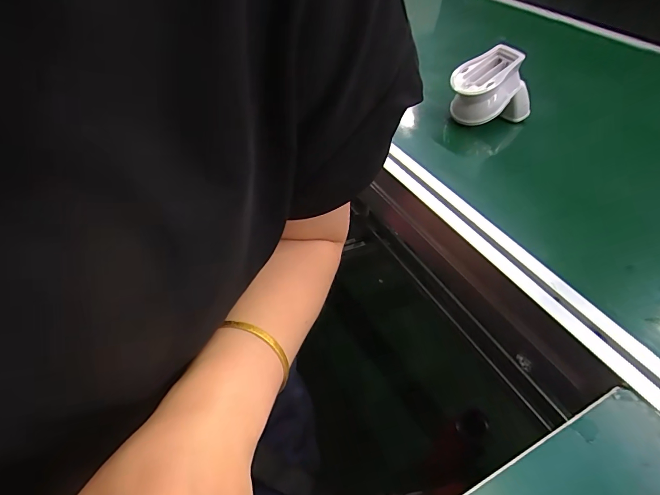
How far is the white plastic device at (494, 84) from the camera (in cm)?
51.4
